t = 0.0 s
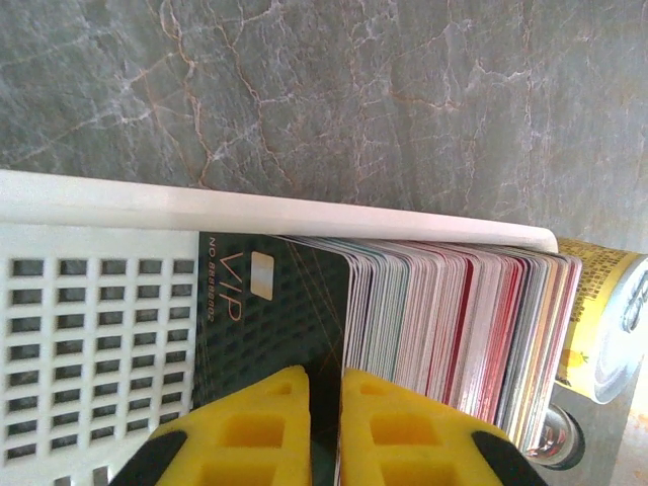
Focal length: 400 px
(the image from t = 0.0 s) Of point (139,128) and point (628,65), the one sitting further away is point (628,65).
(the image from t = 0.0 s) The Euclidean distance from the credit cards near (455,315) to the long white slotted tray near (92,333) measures 0.102 m.
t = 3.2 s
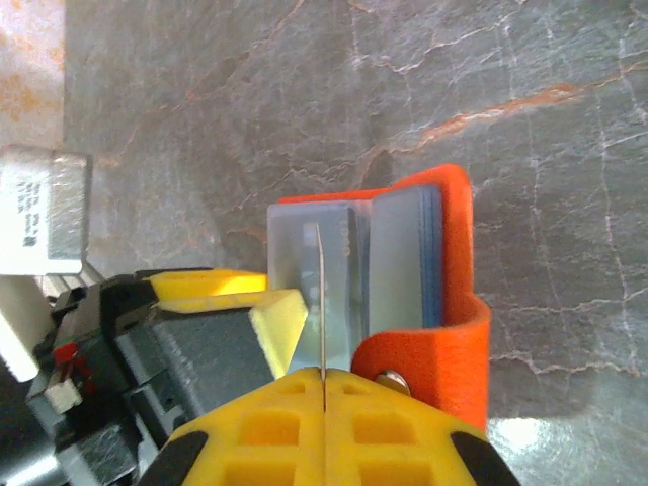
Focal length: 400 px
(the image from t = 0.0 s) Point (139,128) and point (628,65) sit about 0.301 m from each other.
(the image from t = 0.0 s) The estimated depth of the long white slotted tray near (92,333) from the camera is 0.109 m.
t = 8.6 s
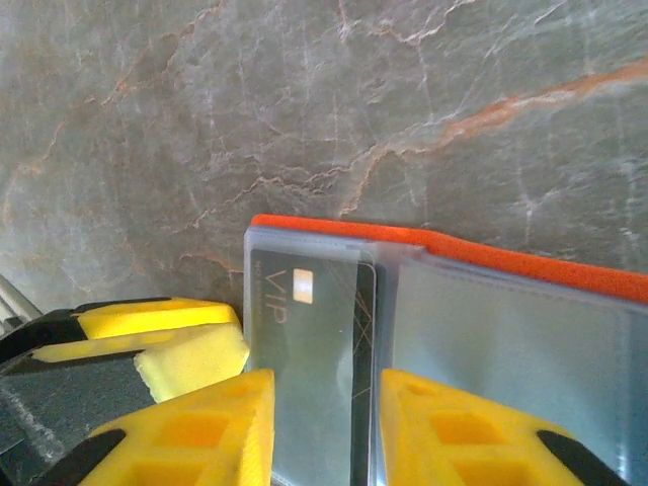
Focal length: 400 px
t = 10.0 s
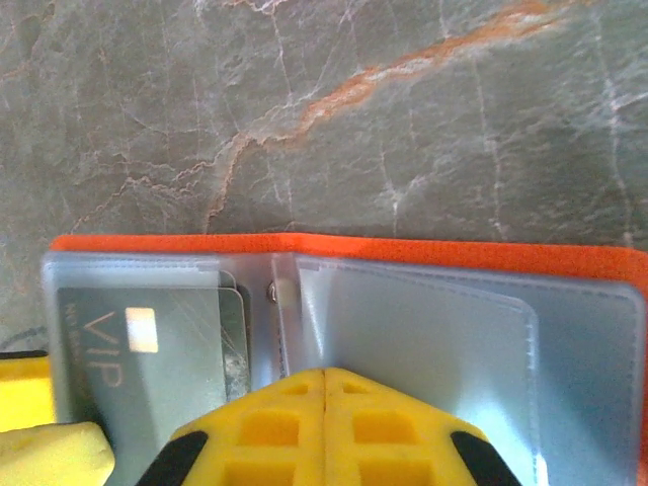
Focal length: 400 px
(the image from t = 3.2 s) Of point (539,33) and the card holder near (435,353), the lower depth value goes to the card holder near (435,353).
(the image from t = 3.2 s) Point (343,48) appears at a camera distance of 0.177 m.
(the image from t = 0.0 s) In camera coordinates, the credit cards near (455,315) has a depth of 0.112 m.
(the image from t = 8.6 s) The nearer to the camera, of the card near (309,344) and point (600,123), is point (600,123).
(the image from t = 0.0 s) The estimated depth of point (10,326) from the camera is 0.098 m.
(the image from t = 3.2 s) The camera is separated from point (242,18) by 0.228 m.
